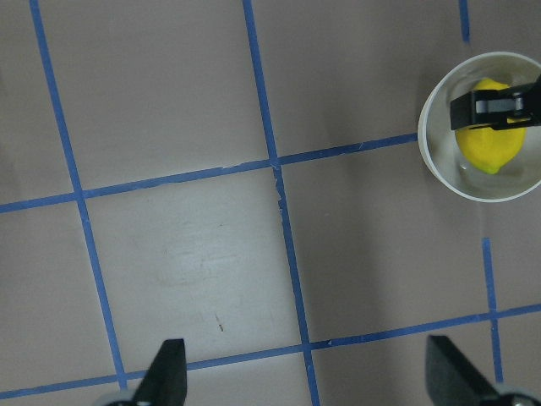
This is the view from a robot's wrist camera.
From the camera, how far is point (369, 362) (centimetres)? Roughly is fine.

50 cm

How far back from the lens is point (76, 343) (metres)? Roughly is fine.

0.50 m

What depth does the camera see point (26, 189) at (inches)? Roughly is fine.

18 in

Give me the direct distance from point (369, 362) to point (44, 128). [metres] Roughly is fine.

0.49 m

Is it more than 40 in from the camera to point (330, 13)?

No

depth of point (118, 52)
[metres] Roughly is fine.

0.45 m

